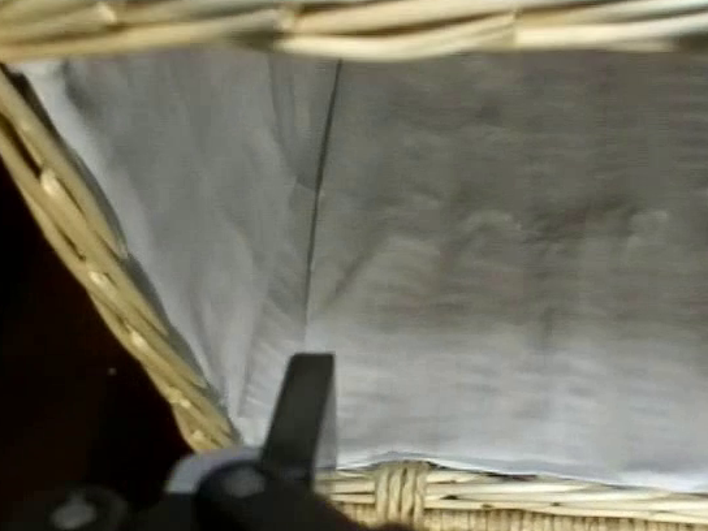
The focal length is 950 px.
Relative to the camera, the surface at (670, 171) sits at a depth of 527 mm.
Of the two, the surface at (86, 453) and the surface at (147, 280), the farther is the surface at (86, 453).
Comparing the surface at (388, 126) and the surface at (313, 16), the more distant object is the surface at (388, 126).
In camera coordinates, the surface at (552, 368) has a depth of 487 mm.
The surface at (223, 168) has a depth from the camera of 438 mm.
